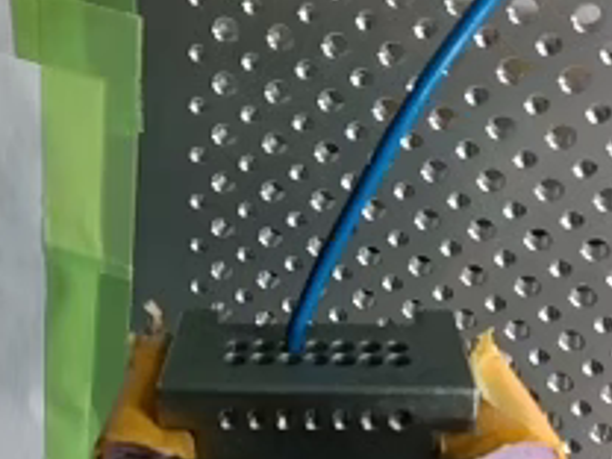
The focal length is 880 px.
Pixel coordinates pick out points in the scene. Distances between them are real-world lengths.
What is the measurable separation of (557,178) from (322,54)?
93 mm

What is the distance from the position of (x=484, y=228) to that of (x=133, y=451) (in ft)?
0.776

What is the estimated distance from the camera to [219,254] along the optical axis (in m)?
0.360

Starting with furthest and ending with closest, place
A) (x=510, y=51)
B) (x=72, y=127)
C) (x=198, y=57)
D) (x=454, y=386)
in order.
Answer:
(x=72, y=127) → (x=198, y=57) → (x=510, y=51) → (x=454, y=386)

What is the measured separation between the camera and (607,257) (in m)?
0.319

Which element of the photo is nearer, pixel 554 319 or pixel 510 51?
pixel 510 51

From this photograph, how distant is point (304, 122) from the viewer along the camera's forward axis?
12.85 inches

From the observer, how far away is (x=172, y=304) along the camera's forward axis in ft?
1.240

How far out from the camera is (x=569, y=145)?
1.000ft

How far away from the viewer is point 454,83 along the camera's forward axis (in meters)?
0.303

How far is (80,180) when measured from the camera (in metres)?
0.359

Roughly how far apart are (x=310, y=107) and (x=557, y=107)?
0.086 meters

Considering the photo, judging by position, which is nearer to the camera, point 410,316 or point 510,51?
point 510,51

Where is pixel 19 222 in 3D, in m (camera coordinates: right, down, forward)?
(-0.123, -0.003, 0.380)

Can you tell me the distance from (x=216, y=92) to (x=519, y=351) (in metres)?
0.154

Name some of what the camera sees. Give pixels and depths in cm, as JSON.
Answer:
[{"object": "dark connector", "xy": [310, 375], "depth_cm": 11.5}]

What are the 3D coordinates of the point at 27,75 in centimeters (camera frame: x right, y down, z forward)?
(-10.7, -6.0, 34.3)

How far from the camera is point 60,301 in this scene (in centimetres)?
39.3
